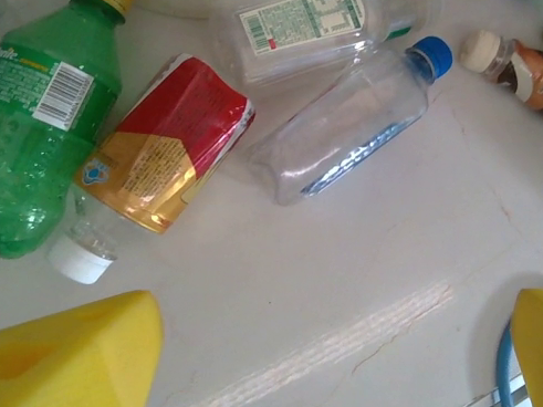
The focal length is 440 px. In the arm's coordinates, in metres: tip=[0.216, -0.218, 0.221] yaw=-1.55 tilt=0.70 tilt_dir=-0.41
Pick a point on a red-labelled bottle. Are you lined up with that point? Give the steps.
Red-labelled bottle: at (168, 146)
Going straight down, the gripper lands at: (233, 257)
Error right in the image ≈ -0.041 m
Error up in the image ≈ 0.061 m
Image right, in the arm's axes = (cos(yaw), sin(yaw)) = (cos(-1.55), sin(-1.55)) = (0.021, -1.000)
Image up, in the arm's axes = (-sin(yaw), cos(yaw)) = (1.000, 0.021)
Move = error right × image right + error up × image up = -0.041 × (0.021, -1.000) + 0.061 × (1.000, 0.021) = (0.060, 0.042) m
Target = tip + move = (0.216, -0.218) + (0.060, 0.042) = (0.276, -0.176) m
Length of the move = √(0.060² + 0.042²) = 0.073 m
Lined up (within 0.02 m)? 0.073 ≥ 0.02, so no
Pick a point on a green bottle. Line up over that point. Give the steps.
Green bottle: at (35, 135)
Going straight down, the gripper lands at: (233, 257)
Error right in the image ≈ -0.103 m
Error up in the image ≈ 0.064 m
Image right, in the arm's axes = (cos(yaw), sin(yaw)) = (cos(-1.55), sin(-1.55)) = (0.021, -1.000)
Image up, in the arm's axes = (-sin(yaw), cos(yaw)) = (1.000, 0.021)
Move = error right × image right + error up × image up = -0.103 × (0.021, -1.000) + 0.064 × (1.000, 0.021) = (0.062, 0.104) m
Target = tip + move = (0.216, -0.218) + (0.062, 0.104) = (0.278, -0.114) m
Length of the move = √(0.062² + 0.104²) = 0.121 m
Lined up before the move (within 0.02 m)? 0.121 ≥ 0.02, so no
